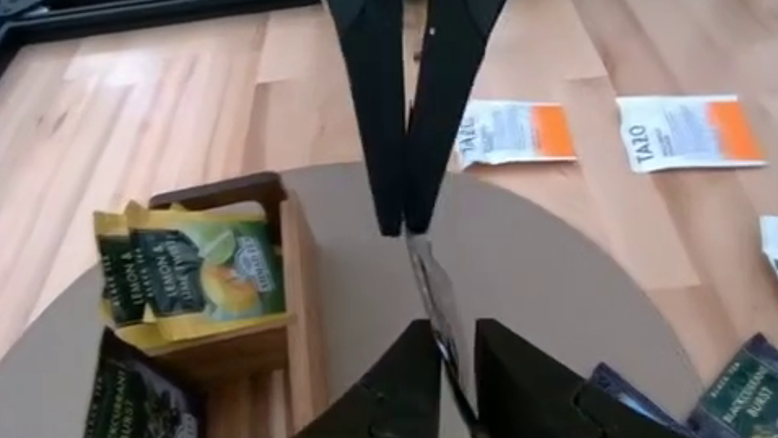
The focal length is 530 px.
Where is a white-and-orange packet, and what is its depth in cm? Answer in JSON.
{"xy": [687, 131], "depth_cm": 35.1}
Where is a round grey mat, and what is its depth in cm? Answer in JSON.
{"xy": [570, 289], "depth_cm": 29.0}
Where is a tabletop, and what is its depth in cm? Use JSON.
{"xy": [181, 119], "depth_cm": 41.7}
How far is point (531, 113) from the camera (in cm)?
37.9
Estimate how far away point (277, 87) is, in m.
0.430
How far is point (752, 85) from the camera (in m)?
0.377
